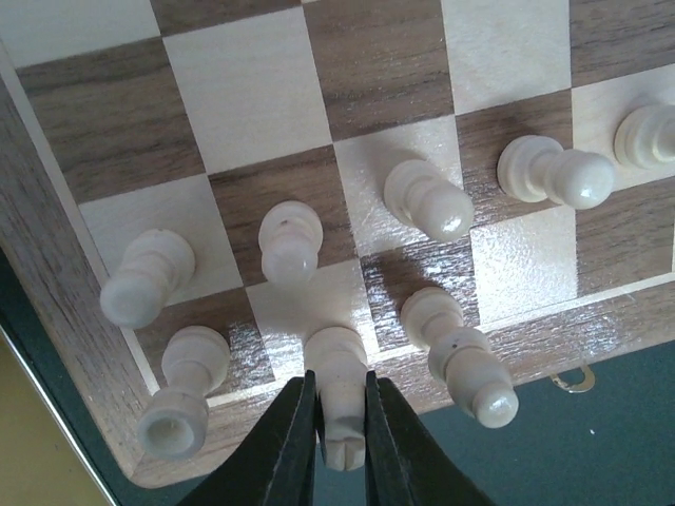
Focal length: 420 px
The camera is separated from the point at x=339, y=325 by 4.5 inches.
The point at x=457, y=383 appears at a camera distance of 3.3 inches.
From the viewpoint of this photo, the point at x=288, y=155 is 3.8 inches away.
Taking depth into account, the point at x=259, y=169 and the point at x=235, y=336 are 1.8 inches apart.
